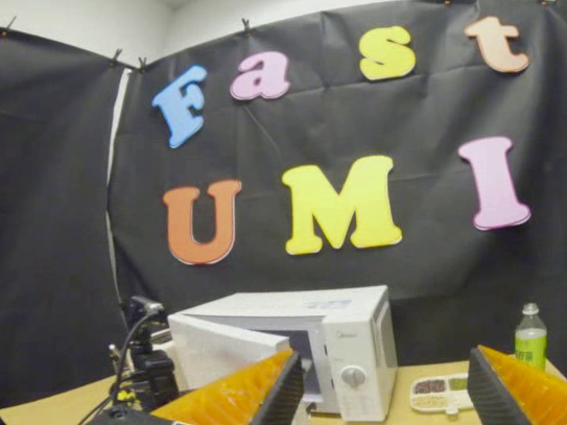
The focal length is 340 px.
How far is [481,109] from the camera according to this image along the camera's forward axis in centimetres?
79.6

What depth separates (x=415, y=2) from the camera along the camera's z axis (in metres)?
0.901

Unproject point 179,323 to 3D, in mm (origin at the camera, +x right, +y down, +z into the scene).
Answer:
(-213, 233, 592)

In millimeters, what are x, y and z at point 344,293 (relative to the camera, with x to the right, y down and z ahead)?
(128, 204, 707)

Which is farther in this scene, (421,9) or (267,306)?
(421,9)

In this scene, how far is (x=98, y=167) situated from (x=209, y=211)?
21.34 inches

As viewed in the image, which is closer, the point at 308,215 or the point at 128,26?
the point at 308,215

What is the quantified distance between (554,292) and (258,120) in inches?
42.97

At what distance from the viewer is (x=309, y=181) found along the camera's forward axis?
3.204 ft

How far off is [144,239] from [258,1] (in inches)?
59.55

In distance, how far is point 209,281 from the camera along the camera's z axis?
3.404ft

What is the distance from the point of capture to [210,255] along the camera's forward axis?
104.6 cm

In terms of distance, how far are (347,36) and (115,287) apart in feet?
4.281

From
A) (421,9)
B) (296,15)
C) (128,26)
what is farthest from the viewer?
(128,26)

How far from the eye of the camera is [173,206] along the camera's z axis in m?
1.120

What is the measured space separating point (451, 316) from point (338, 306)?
0.396m

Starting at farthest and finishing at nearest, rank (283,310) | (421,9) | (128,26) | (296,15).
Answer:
(128,26), (296,15), (421,9), (283,310)

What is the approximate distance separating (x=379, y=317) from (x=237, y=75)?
102.5cm

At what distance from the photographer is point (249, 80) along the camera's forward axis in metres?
1.097

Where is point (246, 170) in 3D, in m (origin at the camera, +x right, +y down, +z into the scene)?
(-0.120, -0.149, 1.052)

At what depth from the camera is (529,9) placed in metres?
0.732

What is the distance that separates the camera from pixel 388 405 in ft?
1.682

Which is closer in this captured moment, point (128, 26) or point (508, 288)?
point (508, 288)
